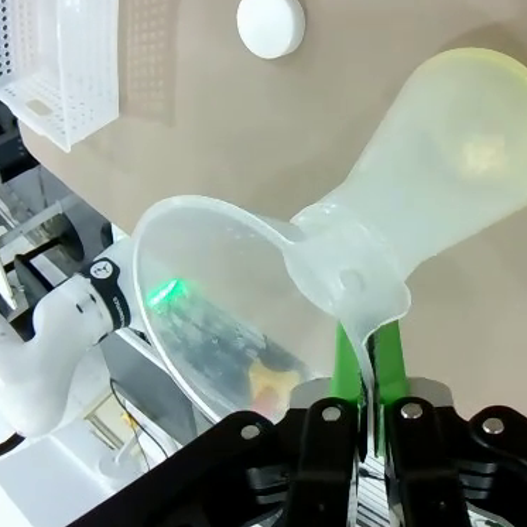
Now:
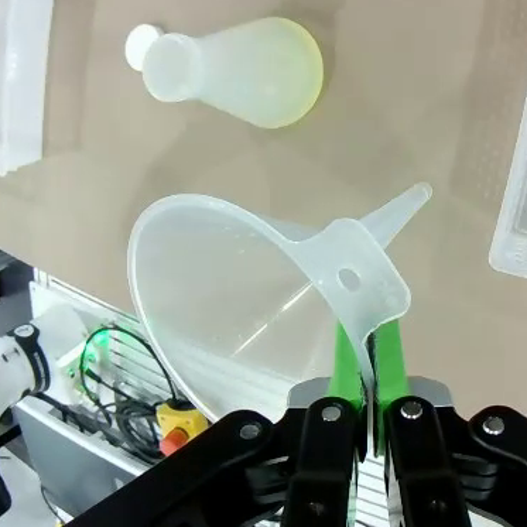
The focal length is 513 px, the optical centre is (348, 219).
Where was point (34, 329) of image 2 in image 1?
[113, 268]
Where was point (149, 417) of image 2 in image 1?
[235, 359]
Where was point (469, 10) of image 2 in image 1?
out of view
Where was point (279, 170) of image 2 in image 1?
[456, 247]
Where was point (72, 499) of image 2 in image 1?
[144, 401]
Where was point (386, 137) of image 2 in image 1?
out of view
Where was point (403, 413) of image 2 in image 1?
on the gripper
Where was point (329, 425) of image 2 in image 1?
on the gripper
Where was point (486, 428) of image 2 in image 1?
on the gripper
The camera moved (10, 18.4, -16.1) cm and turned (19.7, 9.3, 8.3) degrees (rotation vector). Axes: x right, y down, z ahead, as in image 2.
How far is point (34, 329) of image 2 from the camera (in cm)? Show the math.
Match in image 1: (113, 268)
Lens distortion: too large to triangulate
Depth: about 77.4 cm
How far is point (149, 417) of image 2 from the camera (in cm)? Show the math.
Match in image 1: (235, 359)
Lens distortion: too large to triangulate
Depth: about 84.0 cm
